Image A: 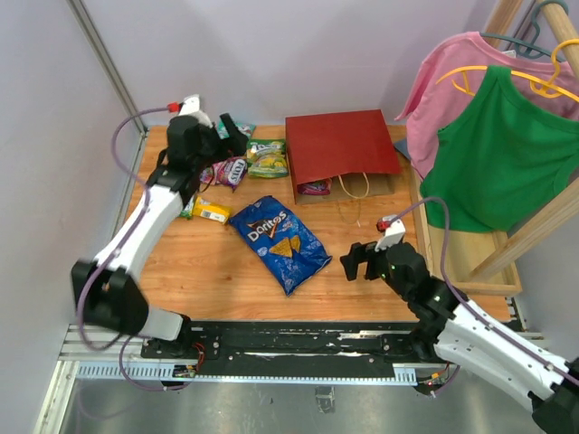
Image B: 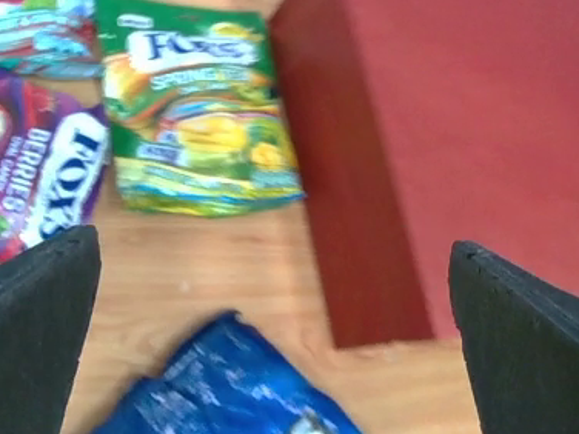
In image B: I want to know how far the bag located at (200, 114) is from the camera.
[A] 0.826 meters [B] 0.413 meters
B
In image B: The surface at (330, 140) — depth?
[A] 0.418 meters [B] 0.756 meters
A
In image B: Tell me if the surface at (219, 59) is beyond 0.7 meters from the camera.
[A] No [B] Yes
A
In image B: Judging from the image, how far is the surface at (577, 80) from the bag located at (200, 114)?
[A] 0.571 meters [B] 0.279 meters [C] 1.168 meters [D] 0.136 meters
B
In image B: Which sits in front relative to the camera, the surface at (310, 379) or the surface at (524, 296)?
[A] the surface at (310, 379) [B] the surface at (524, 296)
B
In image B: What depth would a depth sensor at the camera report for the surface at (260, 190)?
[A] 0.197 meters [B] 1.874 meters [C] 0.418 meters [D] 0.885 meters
C
